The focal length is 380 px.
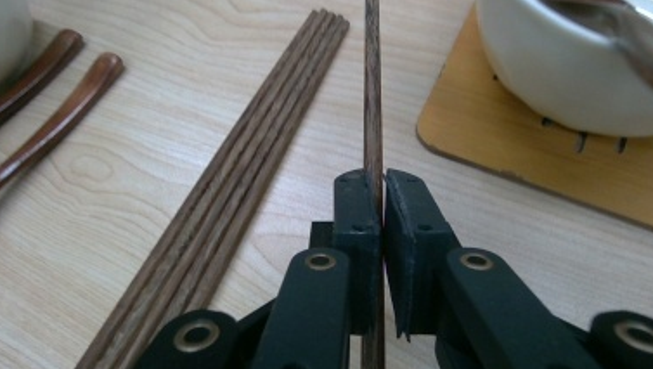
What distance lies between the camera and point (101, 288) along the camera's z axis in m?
0.160

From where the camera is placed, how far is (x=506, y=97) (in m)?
0.169

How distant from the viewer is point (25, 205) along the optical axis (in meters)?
0.183

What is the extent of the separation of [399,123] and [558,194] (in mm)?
74

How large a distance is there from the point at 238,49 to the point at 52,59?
0.106 metres

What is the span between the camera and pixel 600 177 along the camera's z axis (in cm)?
14.8

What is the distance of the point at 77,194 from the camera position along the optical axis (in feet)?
0.596

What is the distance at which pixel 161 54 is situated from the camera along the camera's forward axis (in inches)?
8.51

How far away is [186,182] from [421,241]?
0.437ft

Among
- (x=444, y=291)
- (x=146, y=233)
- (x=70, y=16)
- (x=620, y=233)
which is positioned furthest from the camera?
(x=70, y=16)

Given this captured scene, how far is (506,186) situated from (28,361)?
0.202 meters

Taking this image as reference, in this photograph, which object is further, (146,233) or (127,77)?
(127,77)

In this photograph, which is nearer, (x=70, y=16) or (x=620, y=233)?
(x=620, y=233)

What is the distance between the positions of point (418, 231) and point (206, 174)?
12.3 cm

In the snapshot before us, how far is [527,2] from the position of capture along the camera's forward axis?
106mm

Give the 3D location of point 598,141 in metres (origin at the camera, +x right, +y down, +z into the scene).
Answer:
(0.116, -0.018, 0.154)

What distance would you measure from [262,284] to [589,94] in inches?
5.29

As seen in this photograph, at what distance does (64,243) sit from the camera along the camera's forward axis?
171mm

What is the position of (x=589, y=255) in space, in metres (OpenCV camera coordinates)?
(0.100, 0.027, 0.139)

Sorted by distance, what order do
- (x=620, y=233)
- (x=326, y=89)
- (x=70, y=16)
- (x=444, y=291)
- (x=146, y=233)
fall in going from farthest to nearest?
(x=70, y=16) → (x=326, y=89) → (x=146, y=233) → (x=620, y=233) → (x=444, y=291)

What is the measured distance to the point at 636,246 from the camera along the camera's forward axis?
0.138m

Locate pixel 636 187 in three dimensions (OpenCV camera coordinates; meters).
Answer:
(0.124, 0.001, 0.144)

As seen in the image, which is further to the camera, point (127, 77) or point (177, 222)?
point (127, 77)
